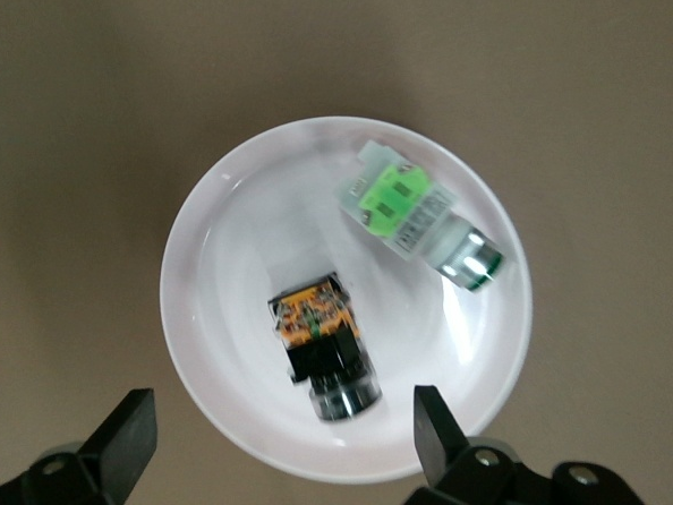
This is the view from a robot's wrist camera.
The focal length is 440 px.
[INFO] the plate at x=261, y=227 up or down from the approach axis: up
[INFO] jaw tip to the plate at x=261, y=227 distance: 98 millimeters
